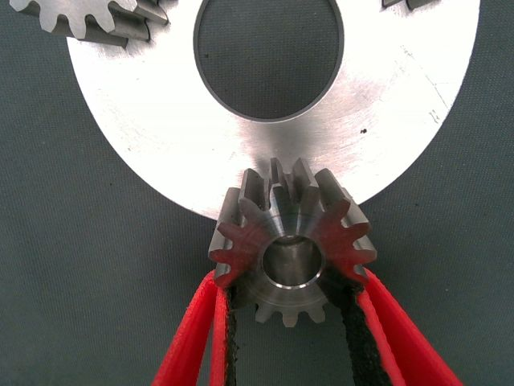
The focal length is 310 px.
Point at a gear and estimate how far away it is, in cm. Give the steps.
Location: (287, 228)
Endpoints: (236, 289), (345, 191)
Size in the image = sqrt((345 - 236)**2 + (289 - 191)**2) = 147 px
Real size ~ 3.8 cm
Distance from the camera = focal length * real size / size in the image = 310 * 3.8 / 147 = 8.0 cm
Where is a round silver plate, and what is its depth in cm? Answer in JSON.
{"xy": [388, 100], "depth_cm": 10.8}
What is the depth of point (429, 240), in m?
0.14
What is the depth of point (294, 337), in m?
0.16
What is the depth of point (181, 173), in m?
0.12
